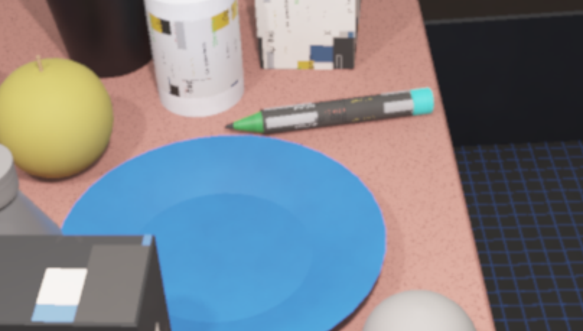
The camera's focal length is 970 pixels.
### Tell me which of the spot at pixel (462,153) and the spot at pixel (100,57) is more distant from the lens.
spot at pixel (462,153)

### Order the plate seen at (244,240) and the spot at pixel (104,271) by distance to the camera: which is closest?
spot at pixel (104,271)

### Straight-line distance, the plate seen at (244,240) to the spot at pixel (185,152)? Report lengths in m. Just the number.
0.079

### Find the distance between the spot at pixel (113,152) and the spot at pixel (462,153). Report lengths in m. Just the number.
1.217

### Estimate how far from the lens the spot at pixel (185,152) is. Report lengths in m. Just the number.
0.597

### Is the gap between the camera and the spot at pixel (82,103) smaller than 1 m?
Yes.

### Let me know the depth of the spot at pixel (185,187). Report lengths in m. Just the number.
0.584

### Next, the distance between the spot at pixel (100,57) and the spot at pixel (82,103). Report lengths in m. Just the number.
0.116

